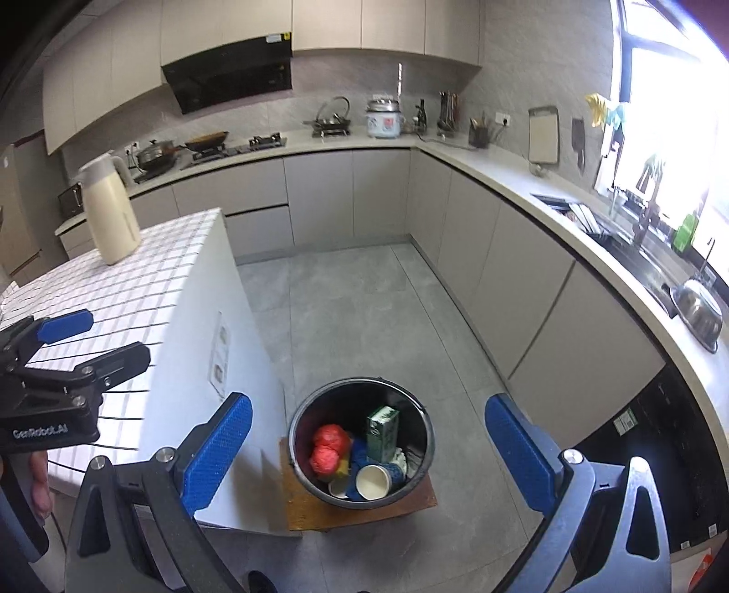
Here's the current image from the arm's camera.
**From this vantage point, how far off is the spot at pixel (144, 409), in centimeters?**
23.6 centimeters

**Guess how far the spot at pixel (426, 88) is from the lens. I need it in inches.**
66.1 inches

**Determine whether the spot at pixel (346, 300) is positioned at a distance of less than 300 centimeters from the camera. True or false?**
true

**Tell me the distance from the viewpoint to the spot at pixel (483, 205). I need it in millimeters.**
1103 millimeters

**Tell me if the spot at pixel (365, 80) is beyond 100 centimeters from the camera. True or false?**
true

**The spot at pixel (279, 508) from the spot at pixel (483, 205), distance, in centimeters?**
138.8 centimeters

